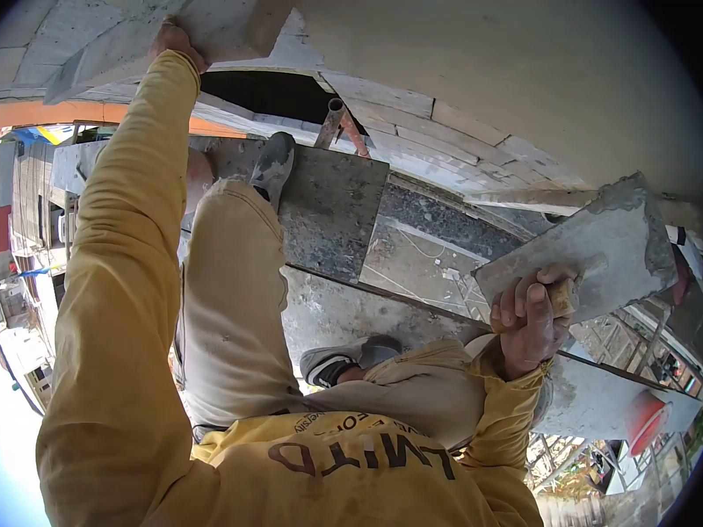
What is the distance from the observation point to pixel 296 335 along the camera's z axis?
0.731m

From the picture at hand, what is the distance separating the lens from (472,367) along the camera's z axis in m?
0.292

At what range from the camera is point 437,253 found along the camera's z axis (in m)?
5.176

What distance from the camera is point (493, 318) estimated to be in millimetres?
261

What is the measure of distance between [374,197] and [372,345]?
0.369 meters

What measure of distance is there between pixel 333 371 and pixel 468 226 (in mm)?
2040

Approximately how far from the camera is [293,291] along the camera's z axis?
706 millimetres

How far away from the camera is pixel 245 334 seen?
9.64 inches

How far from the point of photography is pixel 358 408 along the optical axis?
37.6 cm

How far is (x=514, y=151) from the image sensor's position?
62.7 centimetres

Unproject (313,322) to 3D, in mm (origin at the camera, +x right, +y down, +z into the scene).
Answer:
(-100, 159, 713)

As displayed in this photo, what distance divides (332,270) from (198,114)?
6.383 feet

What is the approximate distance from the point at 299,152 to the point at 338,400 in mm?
563

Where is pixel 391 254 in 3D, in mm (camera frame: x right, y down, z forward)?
(816, -186, 5476)

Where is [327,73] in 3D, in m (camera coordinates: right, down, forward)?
(-0.049, -0.488, 0.563)

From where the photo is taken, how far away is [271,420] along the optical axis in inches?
12.13

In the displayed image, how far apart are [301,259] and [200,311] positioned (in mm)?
465

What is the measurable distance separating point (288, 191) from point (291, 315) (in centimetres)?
33.6
